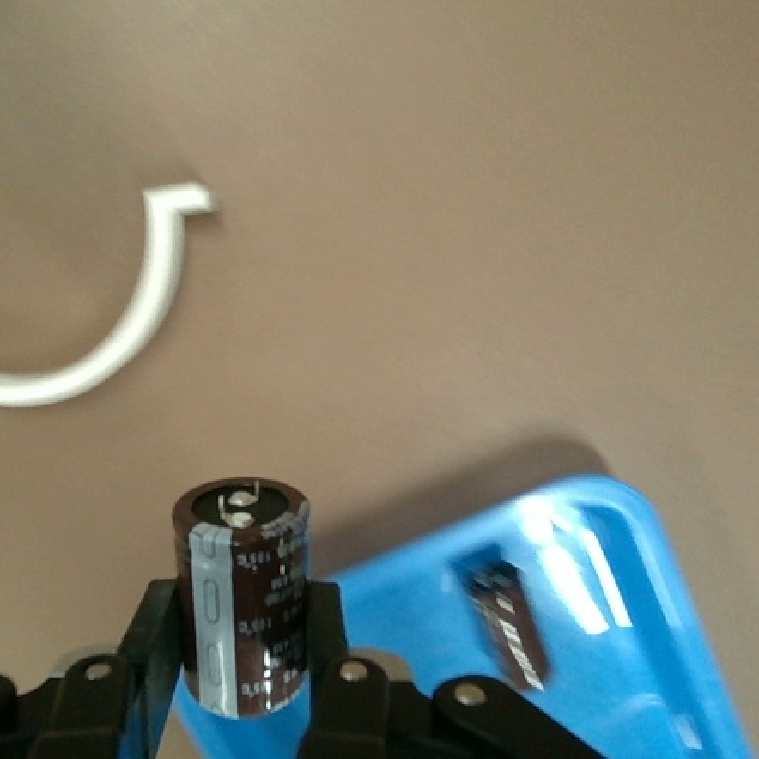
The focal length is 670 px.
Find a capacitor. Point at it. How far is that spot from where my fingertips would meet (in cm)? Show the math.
Where the fingertips would meet: pixel (241, 643), depth ≈ 16.4 cm
Capacitor: pixel (241, 529), depth ≈ 13.4 cm
Ahead = object depth − fingertip depth = 13.4 − 16.4 = -3.0 cm
Right of the fingertips ≈ 0.2 cm
Down from the fingertips ≈ -3.5 cm
Distance = √(ahead² + right² + down²) = √((-3.0)² + 0.2² + (-3.5)²) = 4.6 cm
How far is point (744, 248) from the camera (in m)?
0.32
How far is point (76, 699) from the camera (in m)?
0.11
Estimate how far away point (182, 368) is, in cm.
33.9
